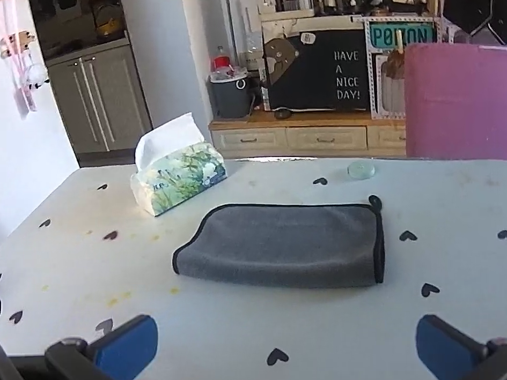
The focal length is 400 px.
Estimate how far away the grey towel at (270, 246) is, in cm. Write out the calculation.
Real span ≈ 30.1 cm
Edges: (174, 252), (383, 240)
Span in the image = sqrt((383 - 174)^2 + (252 - 240)^2) = 209 px
Depth = focal length * real span / span in the image = 400 * 30.1 / 209 = 57.6 cm
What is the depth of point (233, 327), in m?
0.489
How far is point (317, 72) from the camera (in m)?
2.188
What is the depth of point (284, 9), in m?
2.057
